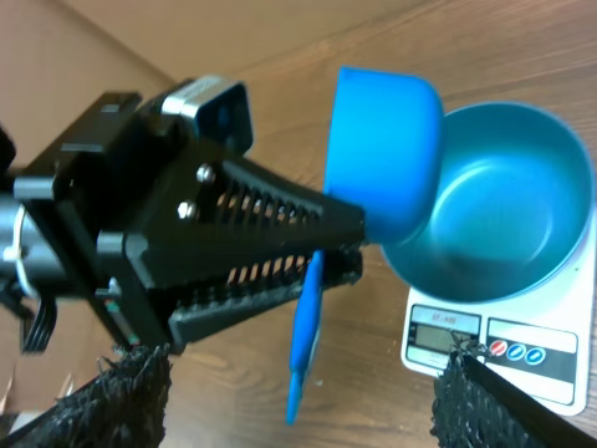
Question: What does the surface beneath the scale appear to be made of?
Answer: Wood or a wood-look material

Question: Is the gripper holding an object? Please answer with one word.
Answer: Yes

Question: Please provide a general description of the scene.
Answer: A black robotic gripper holds a bright blue object with a narrow, tapering lower part. To its right, a teal bowl rests on a white digital scale with a small display and several round buttons. These items are seen above a brown surface with a wood-grain appearance.

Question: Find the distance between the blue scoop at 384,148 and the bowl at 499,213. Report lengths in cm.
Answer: Roughly 24.9 centimetres in a straight line.

